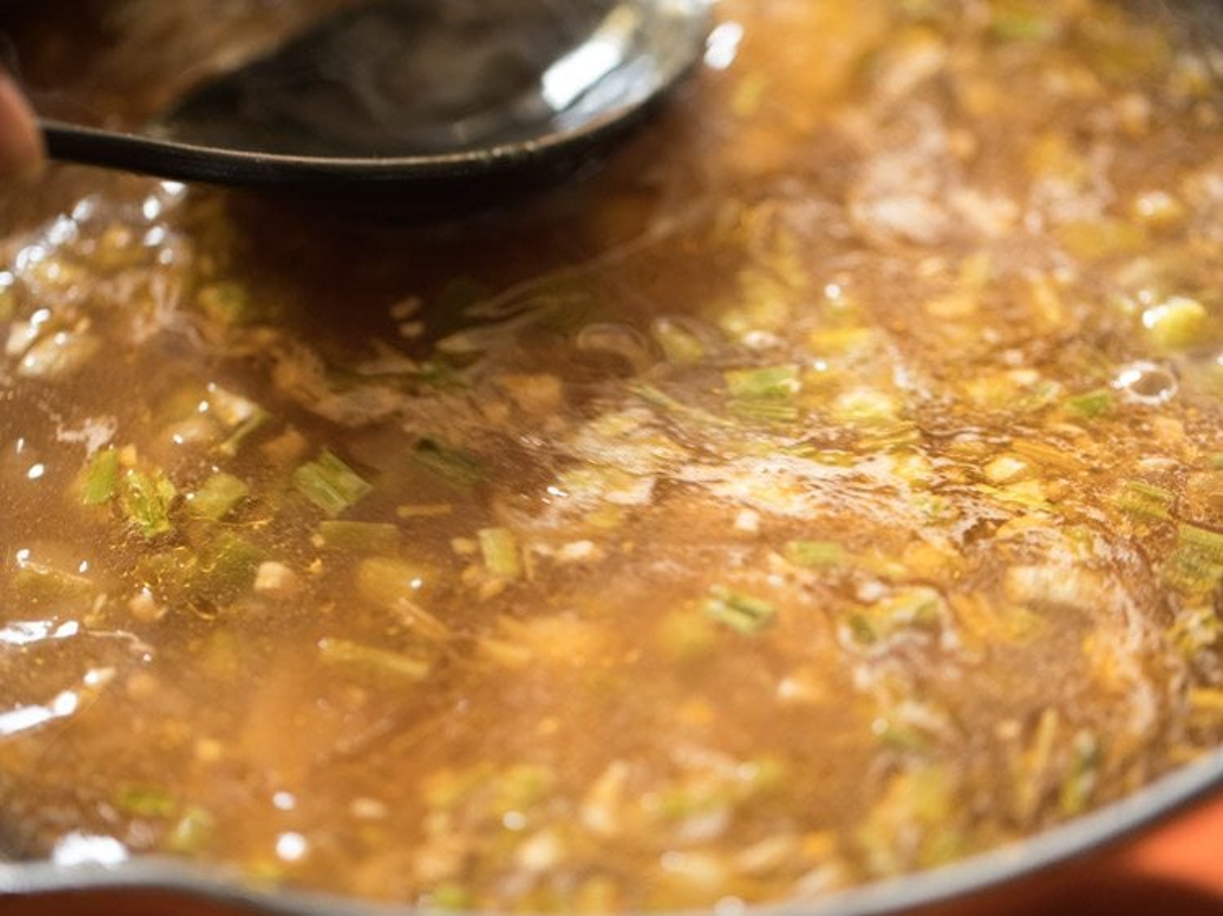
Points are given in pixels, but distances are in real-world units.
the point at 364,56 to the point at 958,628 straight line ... 6 inches
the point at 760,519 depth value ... 12 inches
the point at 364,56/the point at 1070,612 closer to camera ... the point at 1070,612
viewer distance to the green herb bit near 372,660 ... 12 inches
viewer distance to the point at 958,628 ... 12 inches
